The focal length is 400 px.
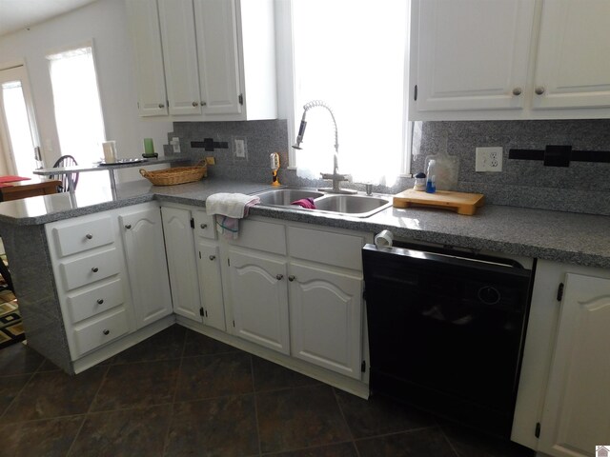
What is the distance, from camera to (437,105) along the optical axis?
1631mm

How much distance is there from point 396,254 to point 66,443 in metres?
1.58

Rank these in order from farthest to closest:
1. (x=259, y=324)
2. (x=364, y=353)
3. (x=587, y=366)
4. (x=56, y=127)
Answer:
1. (x=56, y=127)
2. (x=259, y=324)
3. (x=364, y=353)
4. (x=587, y=366)

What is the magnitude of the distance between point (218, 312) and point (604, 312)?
1798mm

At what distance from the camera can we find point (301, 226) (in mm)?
1802

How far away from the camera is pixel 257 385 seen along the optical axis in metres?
2.00

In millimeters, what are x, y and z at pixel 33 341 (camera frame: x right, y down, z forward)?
(-1581, 659, 2305)

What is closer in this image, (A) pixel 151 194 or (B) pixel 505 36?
(B) pixel 505 36

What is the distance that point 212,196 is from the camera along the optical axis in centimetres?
205

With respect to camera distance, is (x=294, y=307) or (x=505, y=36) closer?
(x=505, y=36)

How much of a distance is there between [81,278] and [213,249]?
0.69 m

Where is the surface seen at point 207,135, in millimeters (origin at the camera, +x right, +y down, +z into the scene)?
(-706, -671, 2855)

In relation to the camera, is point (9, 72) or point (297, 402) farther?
point (9, 72)

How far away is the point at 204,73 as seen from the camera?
7.65 ft

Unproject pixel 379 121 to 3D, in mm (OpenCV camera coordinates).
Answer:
(390, -559, 2061)

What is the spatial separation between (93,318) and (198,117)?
1314mm

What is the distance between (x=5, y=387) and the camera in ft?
6.68

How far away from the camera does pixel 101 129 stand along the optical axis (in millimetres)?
3793

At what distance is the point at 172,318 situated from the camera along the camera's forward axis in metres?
2.61

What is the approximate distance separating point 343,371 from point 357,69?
1532mm

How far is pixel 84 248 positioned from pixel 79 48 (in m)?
2.59

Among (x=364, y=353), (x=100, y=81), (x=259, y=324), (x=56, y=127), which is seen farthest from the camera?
(x=56, y=127)

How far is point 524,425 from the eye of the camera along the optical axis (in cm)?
144
